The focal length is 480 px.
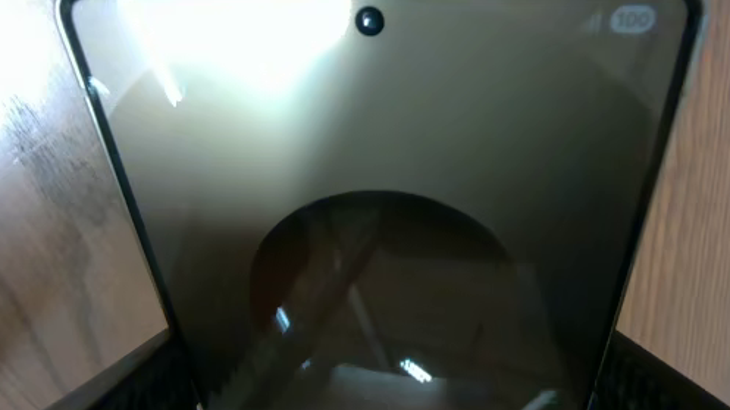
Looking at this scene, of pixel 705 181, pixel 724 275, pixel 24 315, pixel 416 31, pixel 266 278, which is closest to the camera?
pixel 416 31

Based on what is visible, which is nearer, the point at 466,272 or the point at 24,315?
the point at 466,272

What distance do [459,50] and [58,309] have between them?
8.31 inches

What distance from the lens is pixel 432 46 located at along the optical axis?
0.06 m

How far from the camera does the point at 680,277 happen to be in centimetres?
31.5

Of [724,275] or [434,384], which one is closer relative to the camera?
[434,384]

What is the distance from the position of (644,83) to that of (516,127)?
17 mm

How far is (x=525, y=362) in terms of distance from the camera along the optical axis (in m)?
0.08

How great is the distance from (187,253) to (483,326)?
1.98 inches

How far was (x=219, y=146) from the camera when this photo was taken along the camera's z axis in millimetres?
70

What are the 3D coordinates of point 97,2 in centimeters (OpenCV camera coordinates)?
(-3.4, -2.6, 6.2)

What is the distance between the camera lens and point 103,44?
64mm

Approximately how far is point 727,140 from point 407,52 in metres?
0.31

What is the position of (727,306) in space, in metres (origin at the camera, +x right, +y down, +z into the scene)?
(0.279, 0.079, 0.347)

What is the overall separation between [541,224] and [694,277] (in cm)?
32.6

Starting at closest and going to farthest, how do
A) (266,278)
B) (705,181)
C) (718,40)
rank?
(266,278) < (718,40) < (705,181)

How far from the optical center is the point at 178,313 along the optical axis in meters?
0.09

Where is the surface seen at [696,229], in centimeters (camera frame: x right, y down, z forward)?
(22.1, 1.7, 30.0)

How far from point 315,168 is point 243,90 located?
0.01 m

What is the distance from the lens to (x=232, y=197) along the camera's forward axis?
0.241ft

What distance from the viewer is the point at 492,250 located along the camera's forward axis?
0.07 meters

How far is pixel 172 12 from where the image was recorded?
0.203 feet

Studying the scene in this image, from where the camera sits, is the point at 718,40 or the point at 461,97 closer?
the point at 461,97
